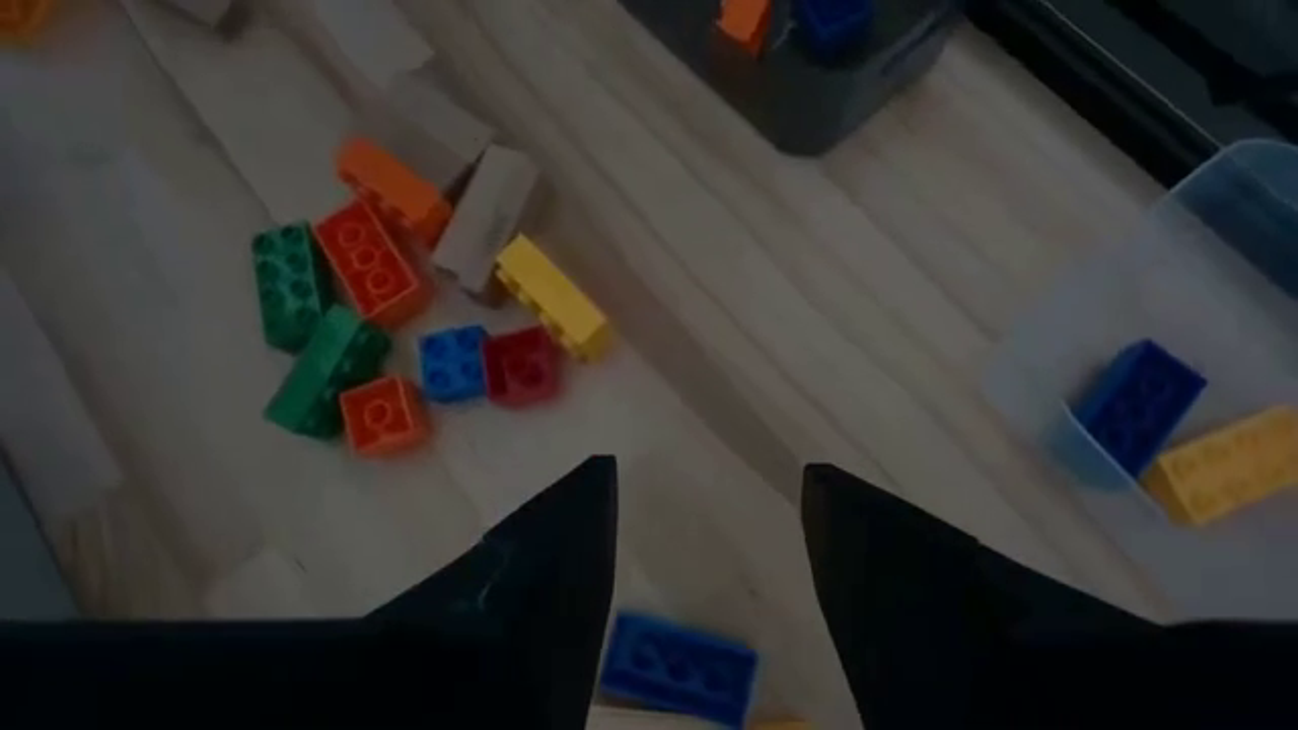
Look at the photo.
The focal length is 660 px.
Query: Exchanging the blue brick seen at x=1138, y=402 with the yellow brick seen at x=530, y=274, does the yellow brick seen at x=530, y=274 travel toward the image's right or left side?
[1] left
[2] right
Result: 2
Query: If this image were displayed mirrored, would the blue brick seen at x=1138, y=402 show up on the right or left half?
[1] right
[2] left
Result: 2
